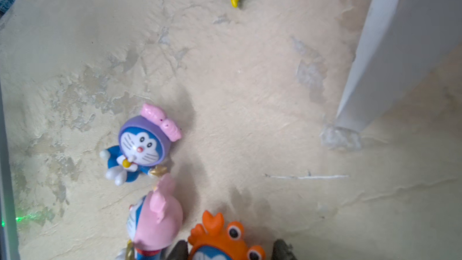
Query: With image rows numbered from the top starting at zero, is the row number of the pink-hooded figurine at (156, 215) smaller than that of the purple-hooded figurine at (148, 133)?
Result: no
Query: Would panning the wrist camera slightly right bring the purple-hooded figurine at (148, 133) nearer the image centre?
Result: no
